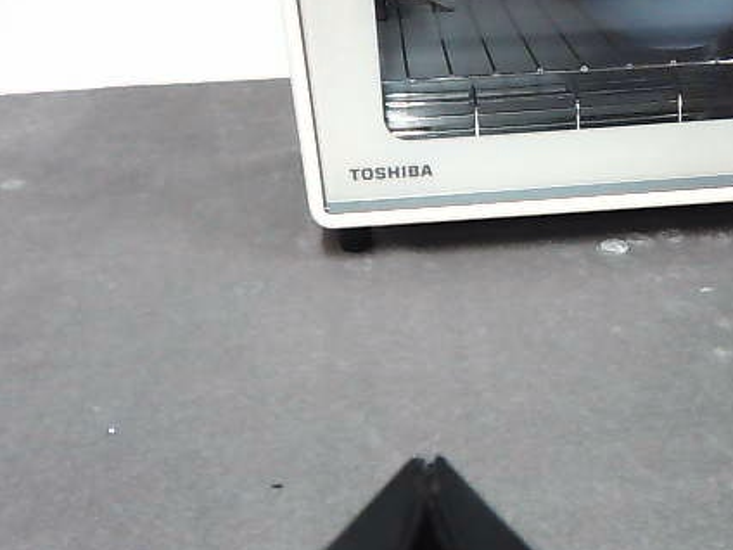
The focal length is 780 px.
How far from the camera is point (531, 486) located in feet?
0.908

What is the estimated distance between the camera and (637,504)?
0.868ft

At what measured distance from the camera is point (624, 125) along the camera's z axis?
1.261ft

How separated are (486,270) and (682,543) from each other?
19.0 centimetres

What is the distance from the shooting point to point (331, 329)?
0.375 m

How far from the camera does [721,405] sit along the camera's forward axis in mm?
305

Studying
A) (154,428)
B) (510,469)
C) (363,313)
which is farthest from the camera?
(363,313)

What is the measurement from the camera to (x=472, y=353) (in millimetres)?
349

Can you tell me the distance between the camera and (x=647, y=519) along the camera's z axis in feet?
0.849

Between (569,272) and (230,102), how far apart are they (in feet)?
1.233

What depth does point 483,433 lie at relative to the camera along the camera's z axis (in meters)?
0.303

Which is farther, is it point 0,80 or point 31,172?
point 0,80

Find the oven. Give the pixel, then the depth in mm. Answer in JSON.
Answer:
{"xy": [604, 54], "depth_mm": 369}

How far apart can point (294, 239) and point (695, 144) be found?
0.729 ft

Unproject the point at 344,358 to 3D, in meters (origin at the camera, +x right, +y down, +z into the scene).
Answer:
(-0.010, 0.038, 0.353)

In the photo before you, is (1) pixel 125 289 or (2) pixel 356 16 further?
(1) pixel 125 289

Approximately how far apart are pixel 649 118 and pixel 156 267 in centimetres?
26.9

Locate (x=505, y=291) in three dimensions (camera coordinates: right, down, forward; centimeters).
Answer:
(7.0, 0.8, 39.2)
